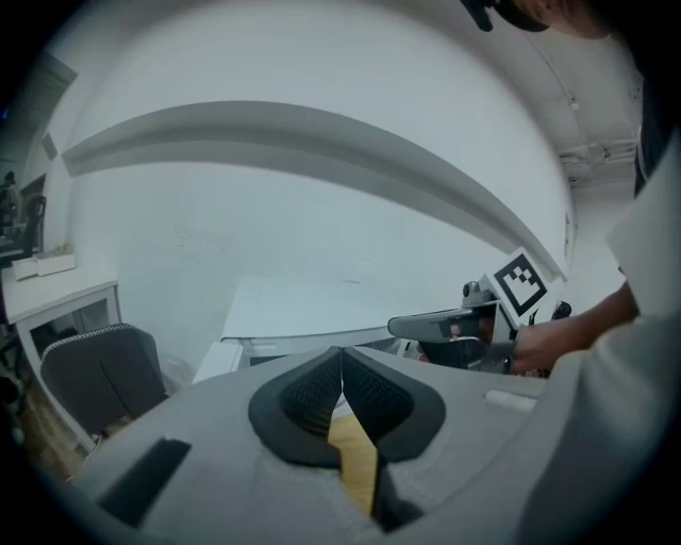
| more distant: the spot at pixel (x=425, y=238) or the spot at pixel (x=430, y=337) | The spot at pixel (x=425, y=238) |
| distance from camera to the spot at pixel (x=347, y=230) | 583 mm |
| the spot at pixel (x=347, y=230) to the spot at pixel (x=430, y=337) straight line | 484 mm |
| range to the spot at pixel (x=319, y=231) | 564 mm |
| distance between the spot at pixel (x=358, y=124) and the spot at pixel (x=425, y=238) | 516 mm |
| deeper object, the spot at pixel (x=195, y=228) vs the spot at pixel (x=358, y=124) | The spot at pixel (x=195, y=228) |
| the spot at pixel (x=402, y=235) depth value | 629 mm |
